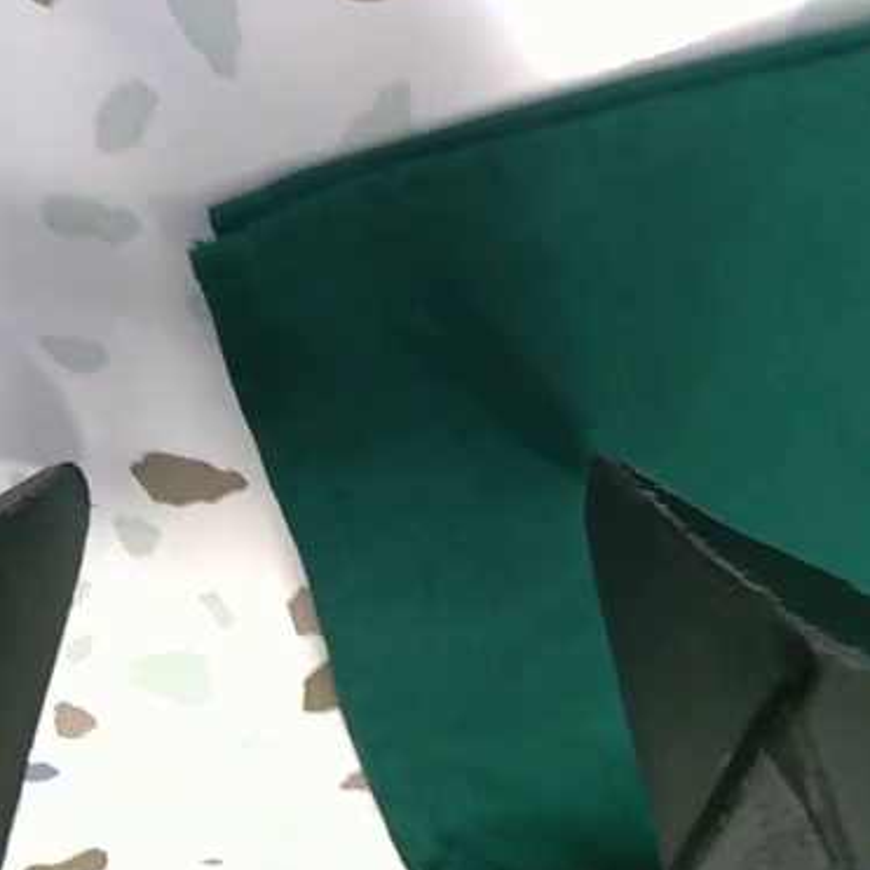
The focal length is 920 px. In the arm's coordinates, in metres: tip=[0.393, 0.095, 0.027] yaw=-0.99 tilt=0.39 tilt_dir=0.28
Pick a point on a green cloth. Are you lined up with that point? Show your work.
Green cloth: at (803, 280)
Where the gripper would land: (333, 442)
Gap right in the picture: about 0.081 m
Gap up in the picture: about 0.026 m
Picture right, in the arm's axes = (cos(yaw), sin(yaw)) = (cos(-0.99), sin(-0.99)) = (0.549, -0.836)
Picture up, in the arm's axes = (-sin(yaw), cos(yaw)) = (0.836, 0.549)
Move = gap right * picture right + gap up * picture up = 0.081 * (0.549, -0.836) + 0.026 * (0.836, 0.549) = (0.066, -0.053) m
Target = tip + move = (0.393, 0.095) + (0.066, -0.053) = (0.459, 0.042) m
Distance to move = sqrt(0.066^2 + (-0.053)^2) = 0.085 m
Lined up (within 0.02 m)? 0.085 >= 0.02, so no
